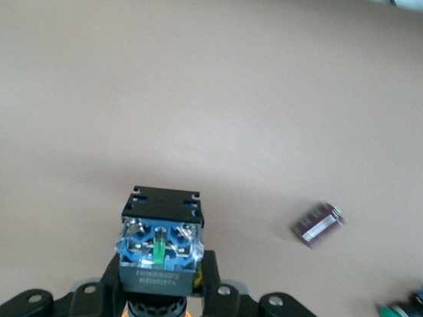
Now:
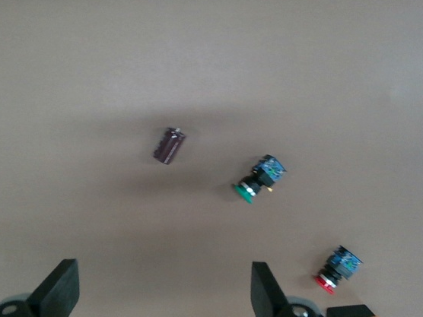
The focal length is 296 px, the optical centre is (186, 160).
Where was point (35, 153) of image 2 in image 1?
[150, 175]
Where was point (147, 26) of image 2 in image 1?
[338, 81]
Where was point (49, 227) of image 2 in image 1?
hidden
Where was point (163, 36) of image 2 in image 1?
[351, 97]
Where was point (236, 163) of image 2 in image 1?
[391, 278]
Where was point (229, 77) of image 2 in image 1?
[416, 168]
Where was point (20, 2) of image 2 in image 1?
[208, 13]
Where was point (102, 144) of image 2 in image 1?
[233, 193]
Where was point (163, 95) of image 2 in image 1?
[328, 162]
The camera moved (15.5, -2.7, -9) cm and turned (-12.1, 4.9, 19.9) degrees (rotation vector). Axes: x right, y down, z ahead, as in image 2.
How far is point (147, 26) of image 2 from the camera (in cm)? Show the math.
In image 1: (338, 81)
Lens distortion: small
With the camera's turn undone = (338, 81) rotated by (12.1, -4.9, -19.9) degrees = (272, -33)
Parallax in x = 272 − 147 = 125 px
Pixels from centre = 272 − 186 = 86 px
Depth = (focal length × move right − pixels from centre × move ahead) / parallax = (296 × 15.5 − 86 × (-9)) / 125 = (4588 − (-774)) / 125 = 5362 / 125 = 42.9 cm
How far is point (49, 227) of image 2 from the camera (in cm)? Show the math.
In image 1: hidden, so can't triangulate
Depth by eye ≈ 48.1 cm
